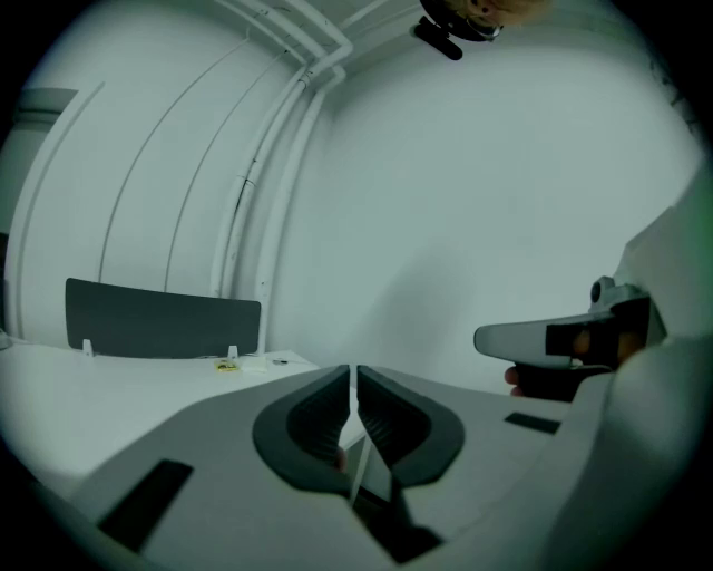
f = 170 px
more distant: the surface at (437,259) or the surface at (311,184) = the surface at (311,184)
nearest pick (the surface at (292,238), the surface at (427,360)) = the surface at (427,360)
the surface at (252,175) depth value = 64.9 centimeters
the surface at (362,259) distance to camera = 72.9 centimeters
